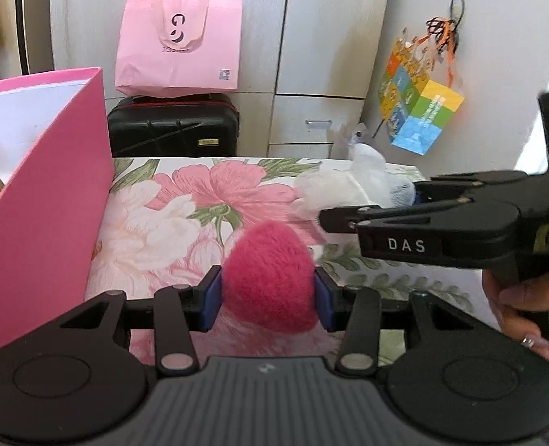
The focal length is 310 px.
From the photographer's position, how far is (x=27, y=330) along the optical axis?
9.2 cm

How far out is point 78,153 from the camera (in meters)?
0.17

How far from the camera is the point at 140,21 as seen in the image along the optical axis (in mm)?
590

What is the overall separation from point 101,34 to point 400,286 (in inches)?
35.91

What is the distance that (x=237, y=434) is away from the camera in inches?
1.62

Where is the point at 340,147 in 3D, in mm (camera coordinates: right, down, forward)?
(241, -272, 1068)

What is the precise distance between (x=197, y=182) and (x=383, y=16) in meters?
0.93

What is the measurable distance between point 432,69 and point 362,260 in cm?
58.4

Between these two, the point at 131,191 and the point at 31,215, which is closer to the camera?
the point at 31,215

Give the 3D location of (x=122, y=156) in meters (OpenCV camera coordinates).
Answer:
(-0.382, -0.162, 0.688)

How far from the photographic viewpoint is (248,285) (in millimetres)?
134

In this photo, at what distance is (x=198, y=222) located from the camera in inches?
9.59

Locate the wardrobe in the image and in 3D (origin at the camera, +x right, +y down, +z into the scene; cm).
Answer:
[327,30], at (16.9, -59.1, 80.3)

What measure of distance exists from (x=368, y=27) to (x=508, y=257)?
0.99 m

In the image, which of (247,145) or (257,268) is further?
(247,145)

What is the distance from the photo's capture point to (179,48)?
25.01 inches

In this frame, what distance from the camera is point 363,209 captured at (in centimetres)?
18.3

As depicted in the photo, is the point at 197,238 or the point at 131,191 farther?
the point at 131,191
